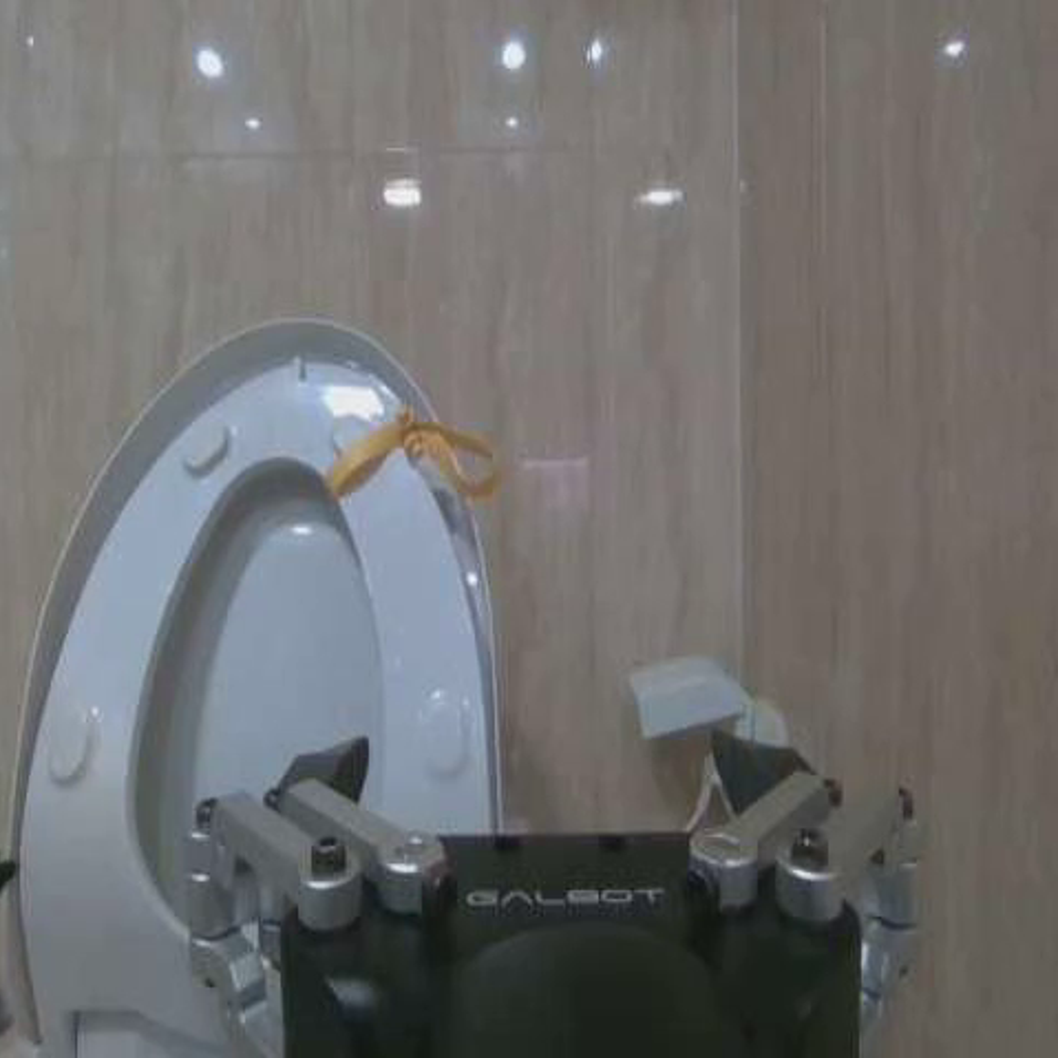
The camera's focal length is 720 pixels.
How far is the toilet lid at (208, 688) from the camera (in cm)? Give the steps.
True size ~ 38.4 cm
Opposite edges: (29, 688), (493, 688)
Size in pixels = 493 - 29 = 464 px
Distance = focal length * true size / size in pixels = 720 * 38.4 / 464 = 59.6 cm
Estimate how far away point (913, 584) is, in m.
0.503
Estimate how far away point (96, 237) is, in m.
0.890
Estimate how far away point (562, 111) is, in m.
0.897
